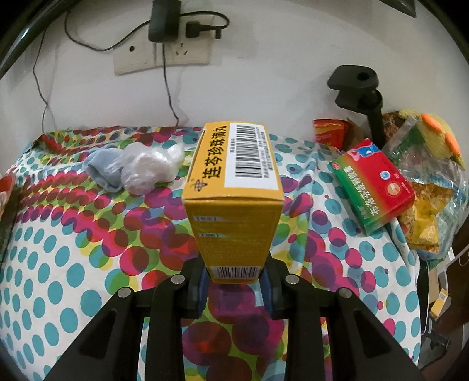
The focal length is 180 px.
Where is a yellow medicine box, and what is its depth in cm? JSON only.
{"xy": [234, 190], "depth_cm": 5.1}
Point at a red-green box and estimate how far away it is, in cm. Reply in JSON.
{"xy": [372, 190], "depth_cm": 15.6}
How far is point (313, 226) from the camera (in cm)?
16.9
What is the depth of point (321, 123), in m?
0.275
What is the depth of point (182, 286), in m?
0.072
